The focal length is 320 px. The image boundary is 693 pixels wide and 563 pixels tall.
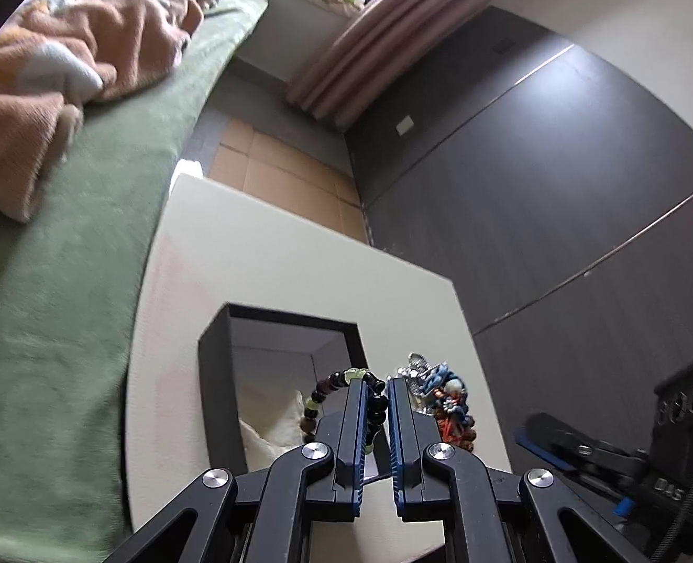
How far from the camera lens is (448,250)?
0.993 metres

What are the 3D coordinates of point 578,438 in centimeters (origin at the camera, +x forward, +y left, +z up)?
(12.0, -11.9, -8.0)

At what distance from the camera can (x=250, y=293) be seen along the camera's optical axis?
263 mm

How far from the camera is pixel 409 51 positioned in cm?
129.9

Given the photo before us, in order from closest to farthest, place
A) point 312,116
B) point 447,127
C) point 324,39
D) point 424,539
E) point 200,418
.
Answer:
point 200,418, point 424,539, point 447,127, point 324,39, point 312,116

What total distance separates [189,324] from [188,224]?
94 mm

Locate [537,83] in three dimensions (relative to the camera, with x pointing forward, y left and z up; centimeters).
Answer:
(84.3, -65.7, 73.3)

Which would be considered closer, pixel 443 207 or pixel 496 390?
pixel 496 390

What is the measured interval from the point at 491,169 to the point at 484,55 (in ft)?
2.197

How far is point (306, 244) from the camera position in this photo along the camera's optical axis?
0.344m

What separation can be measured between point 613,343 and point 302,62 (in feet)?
5.835

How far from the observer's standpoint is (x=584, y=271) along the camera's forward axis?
63.2 centimetres

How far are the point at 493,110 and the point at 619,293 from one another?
2.608 ft

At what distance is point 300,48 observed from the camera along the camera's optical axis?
133.8cm

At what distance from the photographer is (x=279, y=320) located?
0.204m

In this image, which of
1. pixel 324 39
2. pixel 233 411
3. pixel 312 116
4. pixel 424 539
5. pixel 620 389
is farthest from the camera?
pixel 312 116

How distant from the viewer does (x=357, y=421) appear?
0.296 feet

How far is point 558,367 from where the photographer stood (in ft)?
2.062

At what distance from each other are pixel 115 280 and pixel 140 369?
0.223 feet

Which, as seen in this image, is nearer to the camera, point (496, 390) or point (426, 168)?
point (496, 390)

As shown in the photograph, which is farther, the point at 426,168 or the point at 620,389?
the point at 426,168

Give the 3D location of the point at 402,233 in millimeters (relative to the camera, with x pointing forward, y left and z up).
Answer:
(1183, -207, 179)

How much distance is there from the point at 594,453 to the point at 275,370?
0.720ft
